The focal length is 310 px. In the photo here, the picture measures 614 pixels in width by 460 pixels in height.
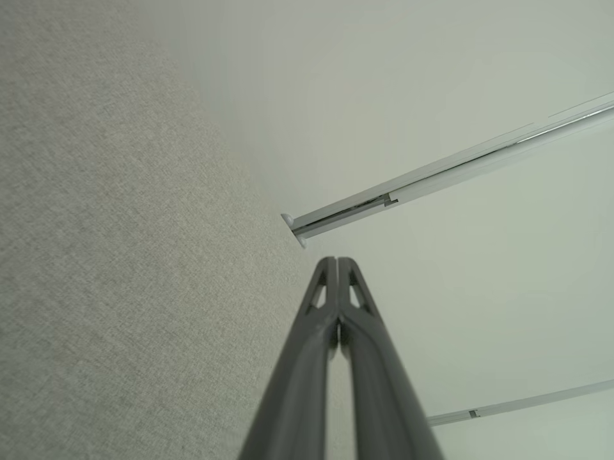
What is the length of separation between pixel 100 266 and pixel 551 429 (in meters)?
1.746

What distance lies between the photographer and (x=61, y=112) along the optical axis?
203mm

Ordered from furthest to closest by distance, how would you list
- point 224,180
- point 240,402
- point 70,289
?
point 224,180
point 240,402
point 70,289

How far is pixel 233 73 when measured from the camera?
0.671m

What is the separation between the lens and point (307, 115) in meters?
0.691

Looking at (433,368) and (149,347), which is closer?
(149,347)

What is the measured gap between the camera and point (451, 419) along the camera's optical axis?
3.945ft

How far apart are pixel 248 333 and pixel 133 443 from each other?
11.7cm

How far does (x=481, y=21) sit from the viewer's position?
1.822 ft

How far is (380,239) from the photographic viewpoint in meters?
0.824

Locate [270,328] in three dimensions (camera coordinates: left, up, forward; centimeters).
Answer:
(3.5, -9.4, 30.2)

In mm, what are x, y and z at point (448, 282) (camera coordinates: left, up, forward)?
(-408, -153, 863)

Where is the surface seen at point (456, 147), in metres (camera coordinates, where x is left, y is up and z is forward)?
(-0.337, 0.188, 0.678)

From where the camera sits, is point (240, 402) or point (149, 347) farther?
point (240, 402)

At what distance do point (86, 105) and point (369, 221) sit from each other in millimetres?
658

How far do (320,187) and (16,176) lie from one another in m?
0.639

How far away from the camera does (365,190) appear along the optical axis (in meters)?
0.760

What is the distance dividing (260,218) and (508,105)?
1.923 feet

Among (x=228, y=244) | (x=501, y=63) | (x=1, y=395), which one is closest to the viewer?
(x=1, y=395)

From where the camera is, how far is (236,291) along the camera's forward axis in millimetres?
280

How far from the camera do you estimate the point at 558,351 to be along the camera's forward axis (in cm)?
94.7

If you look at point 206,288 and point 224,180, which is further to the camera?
point 224,180

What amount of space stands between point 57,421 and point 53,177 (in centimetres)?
12.2
